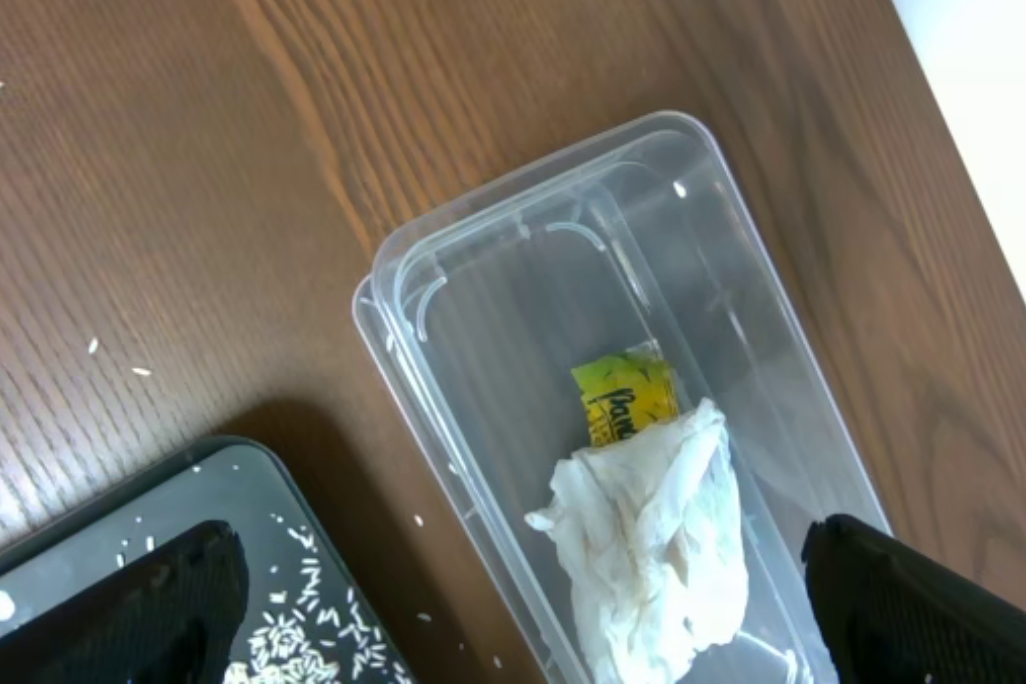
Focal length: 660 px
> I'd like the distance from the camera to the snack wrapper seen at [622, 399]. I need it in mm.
313 mm
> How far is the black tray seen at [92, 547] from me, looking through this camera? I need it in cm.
26.9 cm
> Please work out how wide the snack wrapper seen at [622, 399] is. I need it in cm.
4.5 cm
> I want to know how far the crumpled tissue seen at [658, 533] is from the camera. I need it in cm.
30.0 cm
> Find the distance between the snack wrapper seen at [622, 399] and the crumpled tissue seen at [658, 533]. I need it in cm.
6.3 cm
